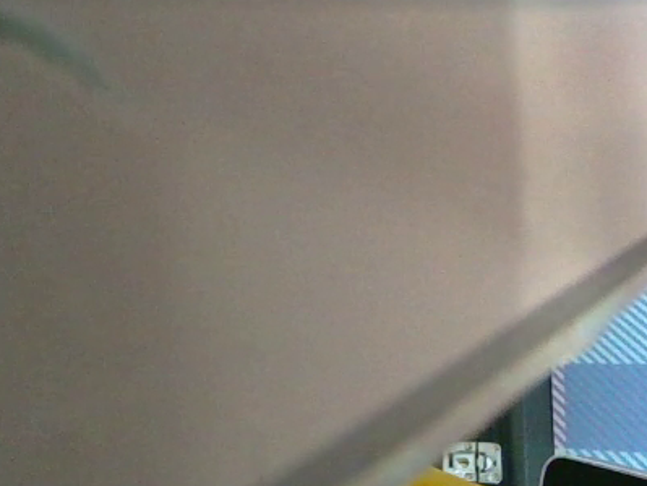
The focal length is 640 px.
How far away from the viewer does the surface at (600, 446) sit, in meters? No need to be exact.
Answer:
That's 0.63 meters.
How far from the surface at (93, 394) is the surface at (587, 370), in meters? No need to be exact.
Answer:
Close to 0.69 meters.
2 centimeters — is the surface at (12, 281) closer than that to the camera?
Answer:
no
